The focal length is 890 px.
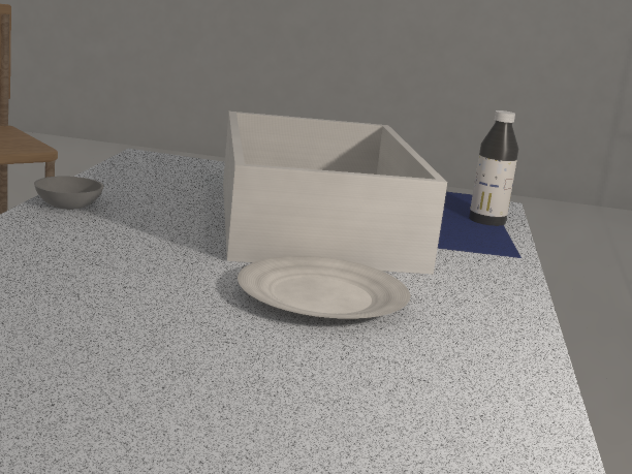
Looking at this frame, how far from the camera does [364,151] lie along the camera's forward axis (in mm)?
1443

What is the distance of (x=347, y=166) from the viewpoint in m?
1.45

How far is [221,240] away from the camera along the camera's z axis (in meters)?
1.16

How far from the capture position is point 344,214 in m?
1.08

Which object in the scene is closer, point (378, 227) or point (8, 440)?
point (8, 440)

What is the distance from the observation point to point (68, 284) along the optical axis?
3.145 feet

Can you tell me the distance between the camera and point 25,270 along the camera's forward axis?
0.99 meters

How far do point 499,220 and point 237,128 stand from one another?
432 mm

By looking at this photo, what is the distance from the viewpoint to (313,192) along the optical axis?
107.1 centimetres

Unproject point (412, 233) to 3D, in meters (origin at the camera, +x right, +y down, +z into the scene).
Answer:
(0.120, -0.004, 1.102)

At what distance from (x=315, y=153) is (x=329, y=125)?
5.1 cm

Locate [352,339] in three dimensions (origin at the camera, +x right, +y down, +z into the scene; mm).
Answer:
(37, 103, 900)

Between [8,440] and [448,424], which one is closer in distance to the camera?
[8,440]

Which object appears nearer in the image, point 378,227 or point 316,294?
point 316,294

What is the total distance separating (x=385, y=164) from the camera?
1.39 metres

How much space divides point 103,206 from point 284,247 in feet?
1.03

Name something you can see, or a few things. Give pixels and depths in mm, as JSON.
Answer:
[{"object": "plate", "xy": [323, 287], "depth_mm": 1023}, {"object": "bowl", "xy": [68, 187], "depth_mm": 1270}, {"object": "bottle", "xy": [495, 172], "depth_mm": 1353}]

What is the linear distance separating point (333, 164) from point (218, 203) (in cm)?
21.8
